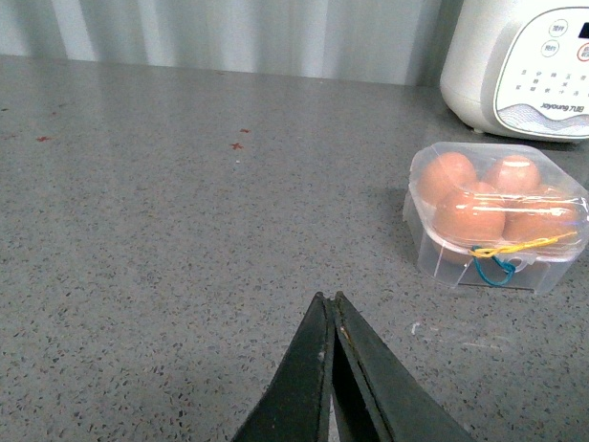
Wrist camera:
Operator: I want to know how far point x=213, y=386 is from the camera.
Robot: Judging by eye, point x=213, y=386 is 0.183 metres from the camera.
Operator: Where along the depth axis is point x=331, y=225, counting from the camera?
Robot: Point x=331, y=225 has a depth from the camera of 0.304 metres.
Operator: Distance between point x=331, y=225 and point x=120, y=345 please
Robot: A straight line from point x=331, y=225 to point x=120, y=345 would be 0.173 metres long.
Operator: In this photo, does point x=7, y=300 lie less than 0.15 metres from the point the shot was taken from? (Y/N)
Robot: N
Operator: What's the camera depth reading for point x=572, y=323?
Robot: Along the camera's viewing axis, point x=572, y=323 is 0.234 metres out.
